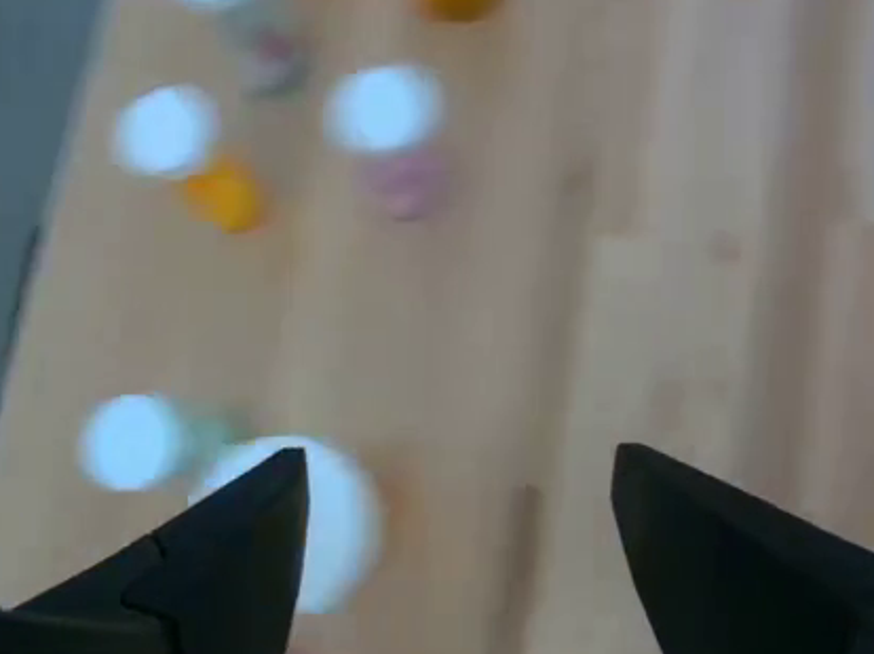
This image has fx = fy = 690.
Q1. If you counted objects on each side of the photo's vertical midline, which side's count, right or left, would include the bottle located at (167, 121)?
A1. Left

Q2. Which way should the gripper move sideways to back away from the bottle located at (167, 121), right or left, from the camera's view?
A2. Right

